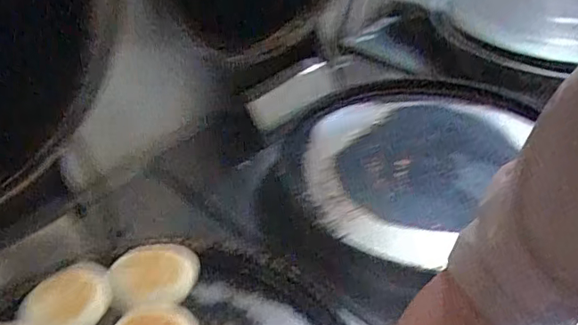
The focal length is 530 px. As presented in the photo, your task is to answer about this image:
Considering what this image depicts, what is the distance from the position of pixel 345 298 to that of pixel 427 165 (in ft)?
1.198

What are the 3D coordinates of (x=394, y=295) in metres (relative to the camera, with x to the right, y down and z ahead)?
(0.151, 0.192, 0.777)

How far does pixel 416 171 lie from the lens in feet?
3.316

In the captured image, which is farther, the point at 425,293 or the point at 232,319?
the point at 232,319

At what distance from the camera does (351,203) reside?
37.55 inches

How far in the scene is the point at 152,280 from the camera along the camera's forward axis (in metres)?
0.763

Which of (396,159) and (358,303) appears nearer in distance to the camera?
(358,303)

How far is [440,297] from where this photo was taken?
42.4 centimetres

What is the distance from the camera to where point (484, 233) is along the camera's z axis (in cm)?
41.3

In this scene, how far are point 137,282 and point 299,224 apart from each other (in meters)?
0.303

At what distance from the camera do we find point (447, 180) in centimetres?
104.2

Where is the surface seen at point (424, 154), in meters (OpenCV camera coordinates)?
(0.250, -0.015, 1.008)

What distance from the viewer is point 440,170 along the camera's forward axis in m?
1.034

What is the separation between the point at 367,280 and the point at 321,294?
7.2 centimetres

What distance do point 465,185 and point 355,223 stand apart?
26.5 centimetres

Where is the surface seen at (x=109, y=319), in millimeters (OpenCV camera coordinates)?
(-254, 221, 733)

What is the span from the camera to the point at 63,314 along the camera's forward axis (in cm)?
73.4

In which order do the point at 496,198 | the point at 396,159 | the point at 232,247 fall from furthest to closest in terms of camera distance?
1. the point at 396,159
2. the point at 232,247
3. the point at 496,198

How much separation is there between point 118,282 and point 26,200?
0.222 meters

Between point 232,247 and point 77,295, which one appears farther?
point 232,247

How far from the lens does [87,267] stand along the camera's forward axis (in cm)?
78.3

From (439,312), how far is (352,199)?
0.542 metres

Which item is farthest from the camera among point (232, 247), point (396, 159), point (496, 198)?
point (396, 159)
